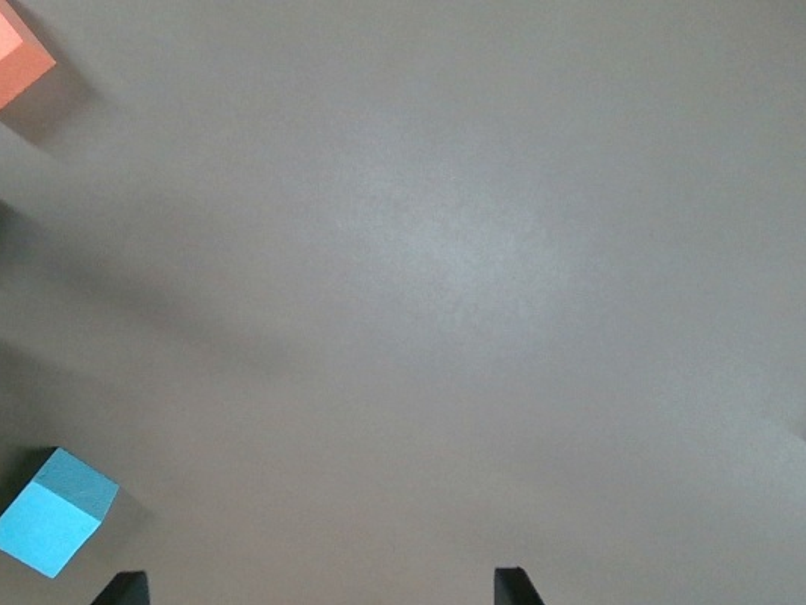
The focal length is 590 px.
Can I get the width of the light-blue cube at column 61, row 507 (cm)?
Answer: I'd say 5.7 cm.
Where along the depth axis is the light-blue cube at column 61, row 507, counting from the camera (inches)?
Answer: I'd say 16.9 in.
